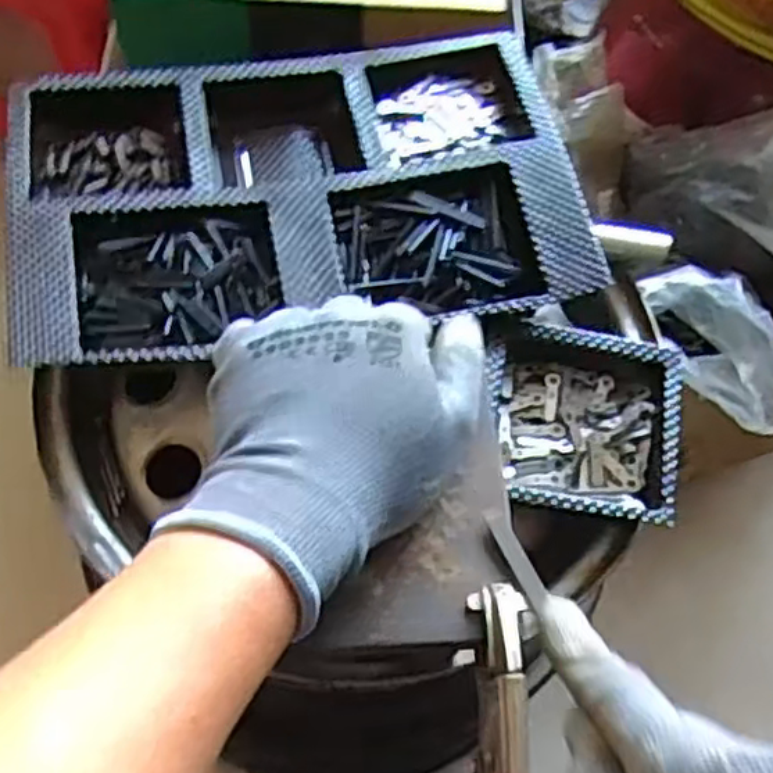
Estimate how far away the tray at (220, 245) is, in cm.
54.9
